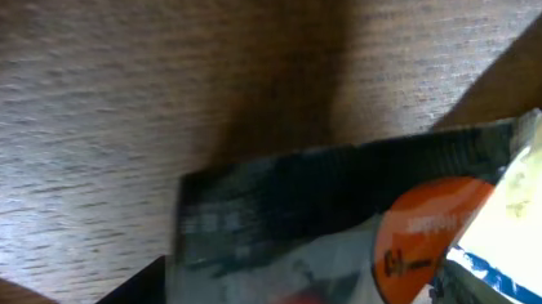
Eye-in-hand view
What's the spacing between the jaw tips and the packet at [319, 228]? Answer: Close to 4.5 cm.
